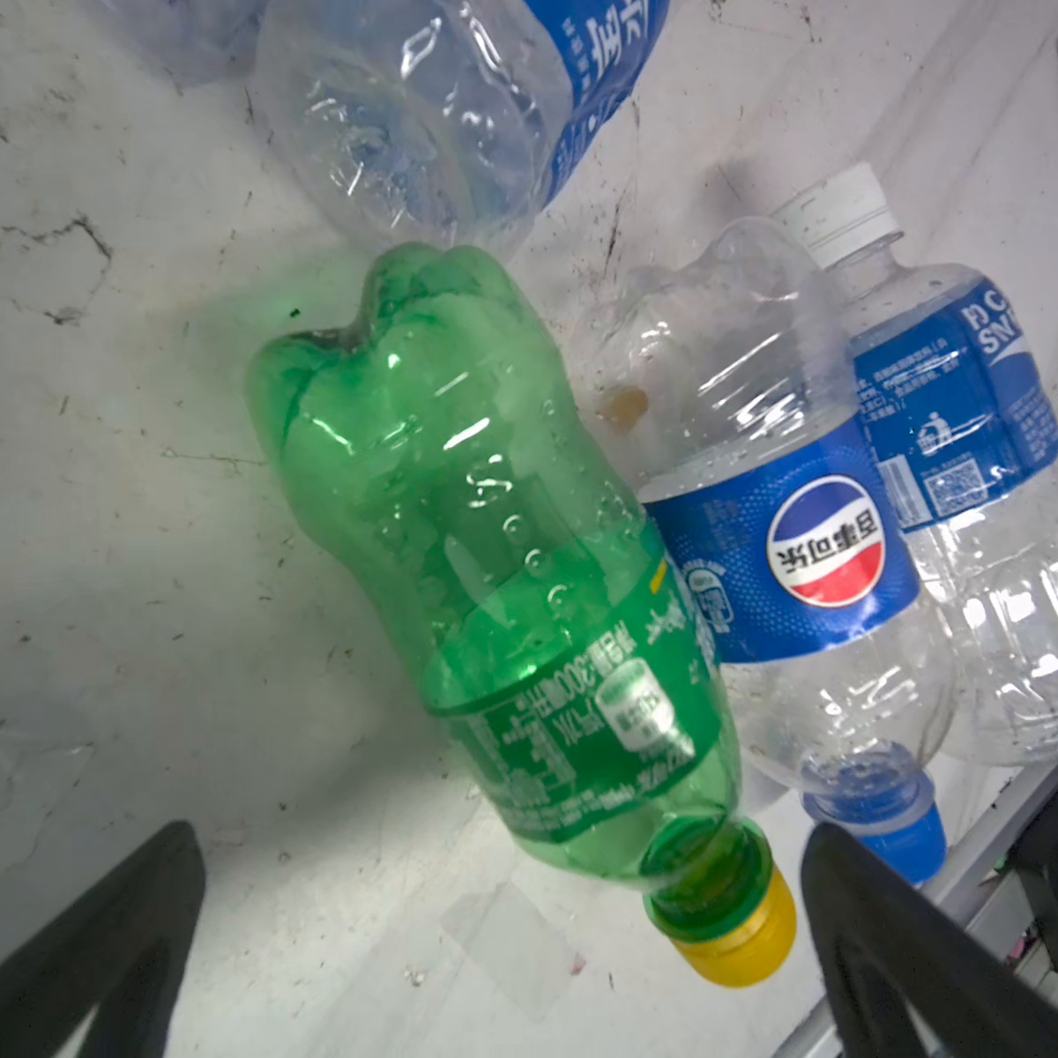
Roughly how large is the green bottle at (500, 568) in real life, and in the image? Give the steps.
Actual size ≈ 15.4 cm
Edge pixels: (359, 313), (732, 985)
Size in the image = √((732 − 359)² + (985 − 313)²) = 769 px
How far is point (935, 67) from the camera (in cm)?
25.2
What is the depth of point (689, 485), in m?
0.137
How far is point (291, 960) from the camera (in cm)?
13.5
